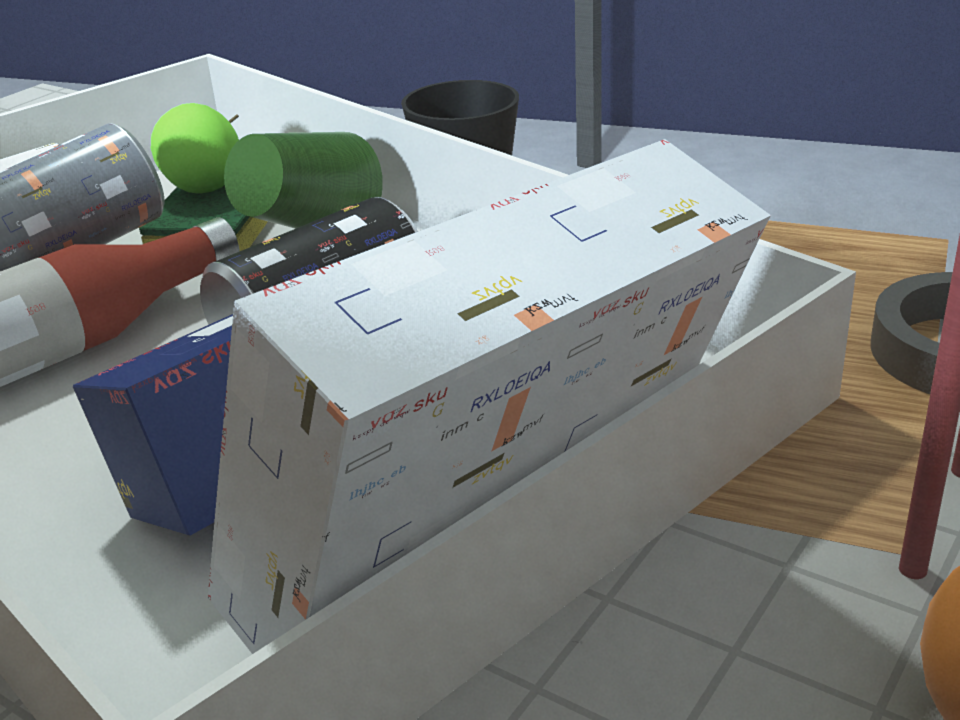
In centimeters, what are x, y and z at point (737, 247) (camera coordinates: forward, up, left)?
(44.3, 4.4, -10.0)

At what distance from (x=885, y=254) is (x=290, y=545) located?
0.501 meters

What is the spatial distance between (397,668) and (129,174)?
40.5cm

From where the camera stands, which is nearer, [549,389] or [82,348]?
[549,389]

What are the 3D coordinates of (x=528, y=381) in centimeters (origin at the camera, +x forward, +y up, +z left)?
(38.8, -0.7, -1.7)

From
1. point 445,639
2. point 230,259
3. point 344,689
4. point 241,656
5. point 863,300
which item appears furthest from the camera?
point 863,300

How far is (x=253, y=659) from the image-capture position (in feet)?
1.198

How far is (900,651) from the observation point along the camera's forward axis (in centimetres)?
45.1

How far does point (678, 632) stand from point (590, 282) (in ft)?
0.538

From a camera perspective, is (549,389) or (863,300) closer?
(549,389)

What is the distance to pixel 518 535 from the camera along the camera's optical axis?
43.9cm

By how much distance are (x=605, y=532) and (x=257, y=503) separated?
16.5cm

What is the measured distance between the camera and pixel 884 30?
2.811 meters

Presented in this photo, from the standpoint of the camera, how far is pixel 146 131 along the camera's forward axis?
3.034 ft

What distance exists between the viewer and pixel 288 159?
710 millimetres

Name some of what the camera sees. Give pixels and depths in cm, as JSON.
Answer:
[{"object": "bottle", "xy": [94, 293], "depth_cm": 65.2}, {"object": "box", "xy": [456, 371], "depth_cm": 34.6}]

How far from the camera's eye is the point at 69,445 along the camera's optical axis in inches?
23.59

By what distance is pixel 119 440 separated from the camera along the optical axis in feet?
1.663
